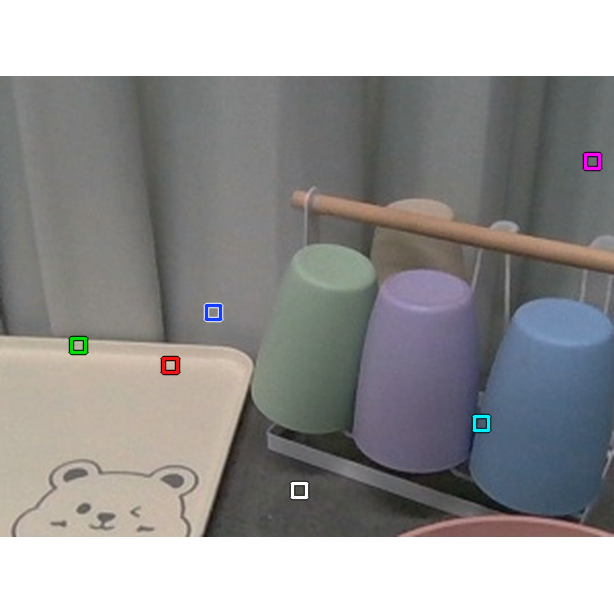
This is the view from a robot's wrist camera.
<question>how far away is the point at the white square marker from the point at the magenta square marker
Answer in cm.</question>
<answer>34.7 cm.</answer>
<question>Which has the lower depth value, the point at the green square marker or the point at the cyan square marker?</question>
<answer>The point at the cyan square marker.</answer>
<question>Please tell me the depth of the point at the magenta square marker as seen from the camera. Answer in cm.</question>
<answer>65.4 cm.</answer>
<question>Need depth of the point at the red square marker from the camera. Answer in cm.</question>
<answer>71.6 cm.</answer>
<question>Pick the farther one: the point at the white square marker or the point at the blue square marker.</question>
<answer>The point at the blue square marker.</answer>
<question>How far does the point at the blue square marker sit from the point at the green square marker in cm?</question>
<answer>12.7 cm.</answer>
